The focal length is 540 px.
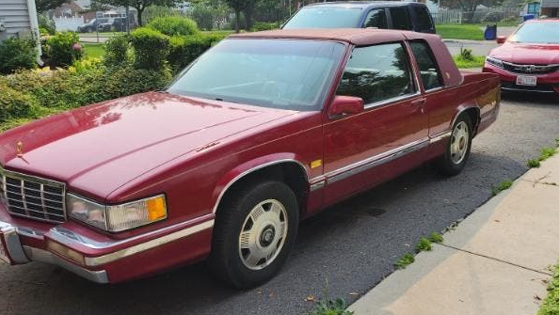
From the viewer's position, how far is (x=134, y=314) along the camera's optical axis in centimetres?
326

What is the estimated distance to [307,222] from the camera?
15.3ft

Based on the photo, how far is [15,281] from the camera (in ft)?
12.0

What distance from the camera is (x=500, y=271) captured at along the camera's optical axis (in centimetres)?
372

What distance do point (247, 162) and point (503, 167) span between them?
3.94 meters

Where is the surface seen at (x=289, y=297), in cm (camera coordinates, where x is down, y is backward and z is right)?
(88, -341, 6)

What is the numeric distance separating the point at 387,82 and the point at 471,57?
12.8m

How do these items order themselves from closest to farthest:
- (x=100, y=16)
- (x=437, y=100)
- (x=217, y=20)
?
1. (x=437, y=100)
2. (x=217, y=20)
3. (x=100, y=16)

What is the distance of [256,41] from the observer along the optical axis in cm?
456

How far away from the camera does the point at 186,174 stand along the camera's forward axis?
290 cm

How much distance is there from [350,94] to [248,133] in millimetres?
1106

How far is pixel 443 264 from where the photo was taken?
380 cm

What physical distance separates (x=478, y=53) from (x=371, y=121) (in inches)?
692

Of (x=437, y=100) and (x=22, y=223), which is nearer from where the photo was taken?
(x=22, y=223)

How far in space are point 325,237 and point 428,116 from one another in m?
1.56

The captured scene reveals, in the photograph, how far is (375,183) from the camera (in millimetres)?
4418

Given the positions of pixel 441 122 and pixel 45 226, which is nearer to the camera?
pixel 45 226

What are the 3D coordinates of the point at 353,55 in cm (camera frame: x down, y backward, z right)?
(-80, -418, 58)

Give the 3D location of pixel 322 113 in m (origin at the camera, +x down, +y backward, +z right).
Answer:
(-0.31, -3.73, 0.30)

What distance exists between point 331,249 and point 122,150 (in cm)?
178

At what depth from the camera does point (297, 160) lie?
11.6 ft

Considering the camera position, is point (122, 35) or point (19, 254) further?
point (122, 35)

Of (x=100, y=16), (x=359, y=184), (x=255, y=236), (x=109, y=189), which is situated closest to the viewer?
(x=109, y=189)
